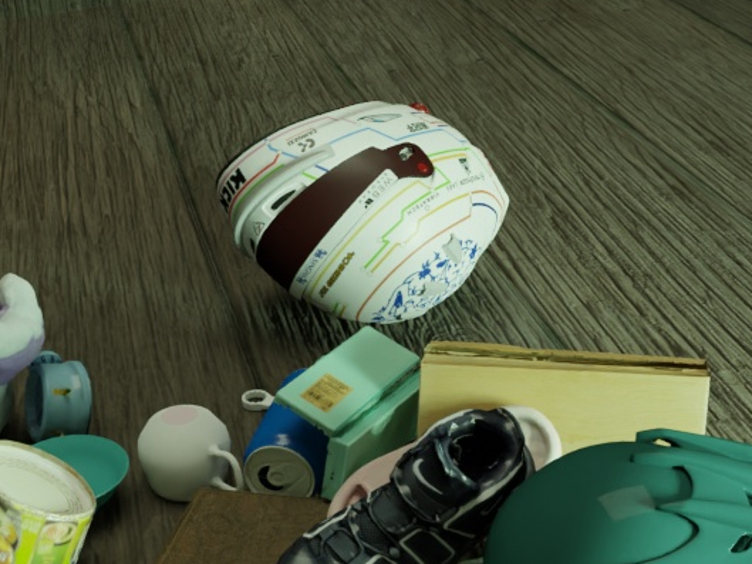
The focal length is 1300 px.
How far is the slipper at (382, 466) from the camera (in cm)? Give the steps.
Opposite edges: (333, 495), (562, 442)
Actual size across the line of sight ≈ 20.4 cm
Apparent size = √((562 - 333)² + (495 - 442)²) = 235 px
Depth = focal length × actual size / apparent size = 1300 × 20.4 / 235 = 112.9 cm
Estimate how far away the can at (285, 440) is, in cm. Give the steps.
Opposite edges: (277, 395), (277, 494)
Actual size across the line of sight ≈ 9.7 cm
Apparent size = 494 - 395 = 99 px
Depth = focal length × actual size / apparent size = 1300 × 9.7 / 99 = 127.4 cm
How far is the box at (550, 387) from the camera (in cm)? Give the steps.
Opposite edges: (419, 389), (707, 411)
Actual size across the line of sight ≈ 26.1 cm
Apparent size = √((707 - 419)² + (411 - 389)²) = 289 px
Depth = focal length × actual size / apparent size = 1300 × 26.1 / 289 = 117.4 cm
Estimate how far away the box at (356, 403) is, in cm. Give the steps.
Opposite edges: (371, 327), (326, 499)
Actual size across the line of sight ≈ 16.8 cm
Apparent size = √((371 - 326)² + (499 - 327)²) = 178 px
Depth = focal length × actual size / apparent size = 1300 × 16.8 / 178 = 122.7 cm
